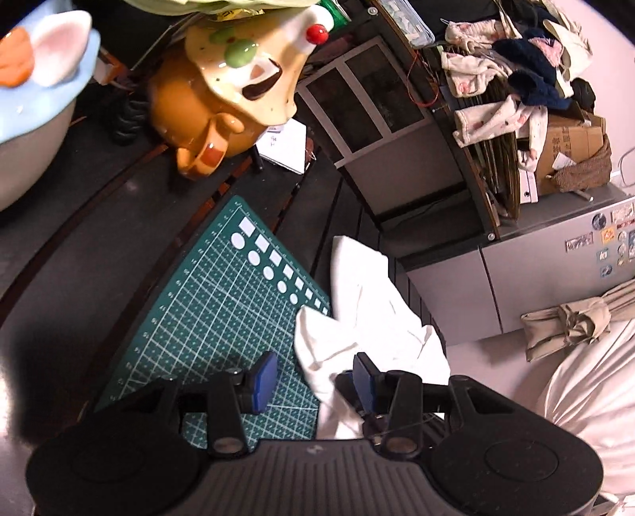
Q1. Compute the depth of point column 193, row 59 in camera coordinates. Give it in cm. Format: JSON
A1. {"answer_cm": 11.8}

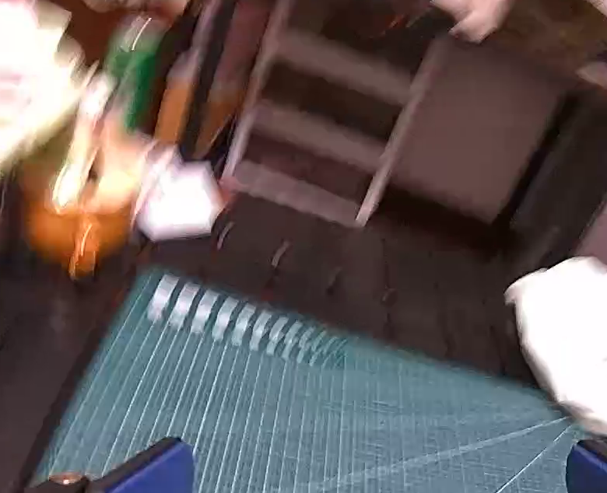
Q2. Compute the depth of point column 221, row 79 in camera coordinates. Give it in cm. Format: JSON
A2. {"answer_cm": 140.8}

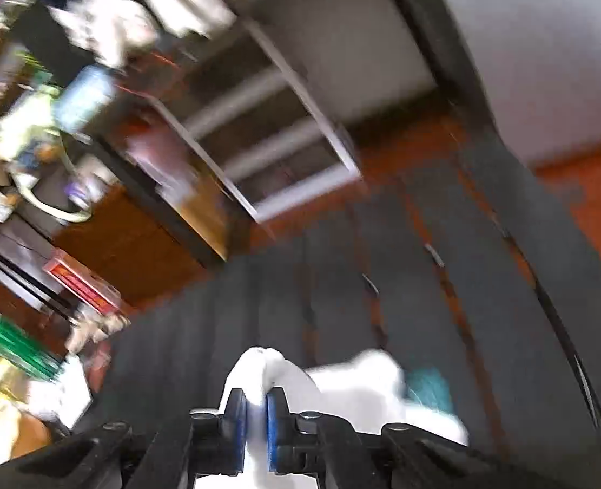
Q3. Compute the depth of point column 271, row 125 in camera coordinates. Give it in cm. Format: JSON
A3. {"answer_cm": 130.2}

